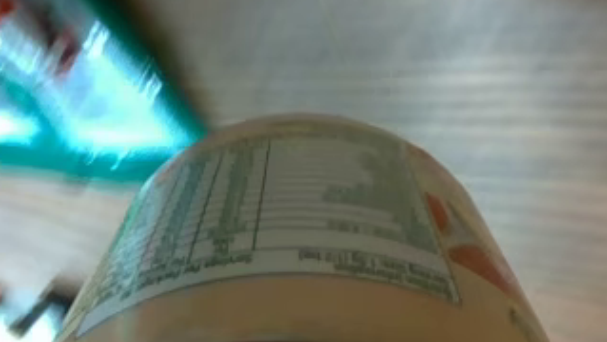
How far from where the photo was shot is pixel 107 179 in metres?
0.244

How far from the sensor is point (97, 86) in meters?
0.208

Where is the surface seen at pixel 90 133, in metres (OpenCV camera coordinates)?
(-0.083, -0.014, 0.239)

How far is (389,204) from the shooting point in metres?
0.078

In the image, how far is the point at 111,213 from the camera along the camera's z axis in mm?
340

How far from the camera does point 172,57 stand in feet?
0.651

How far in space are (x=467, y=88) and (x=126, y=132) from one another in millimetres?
130

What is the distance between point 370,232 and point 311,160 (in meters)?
0.018

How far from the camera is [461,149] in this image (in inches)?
6.50

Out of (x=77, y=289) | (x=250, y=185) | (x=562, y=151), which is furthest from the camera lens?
(x=77, y=289)

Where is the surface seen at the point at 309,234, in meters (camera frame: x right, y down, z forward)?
(0.001, 0.007, 0.069)

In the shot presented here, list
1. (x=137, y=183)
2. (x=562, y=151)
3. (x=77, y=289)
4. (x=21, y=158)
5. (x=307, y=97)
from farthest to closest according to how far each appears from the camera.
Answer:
1. (x=77, y=289)
2. (x=21, y=158)
3. (x=137, y=183)
4. (x=307, y=97)
5. (x=562, y=151)

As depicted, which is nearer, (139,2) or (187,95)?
(139,2)

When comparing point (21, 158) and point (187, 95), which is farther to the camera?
point (21, 158)

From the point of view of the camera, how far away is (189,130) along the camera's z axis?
21.1 centimetres

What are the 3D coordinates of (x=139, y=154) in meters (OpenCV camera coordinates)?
(-0.062, -0.006, 0.233)

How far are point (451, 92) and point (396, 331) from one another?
10.4 centimetres

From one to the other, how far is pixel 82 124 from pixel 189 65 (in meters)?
0.064

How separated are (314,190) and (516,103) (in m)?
0.085

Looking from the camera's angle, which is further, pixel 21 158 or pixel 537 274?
pixel 21 158

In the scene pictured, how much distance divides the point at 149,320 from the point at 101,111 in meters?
0.174

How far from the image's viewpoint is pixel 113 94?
209 millimetres

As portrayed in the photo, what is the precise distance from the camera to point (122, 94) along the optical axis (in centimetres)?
20.6
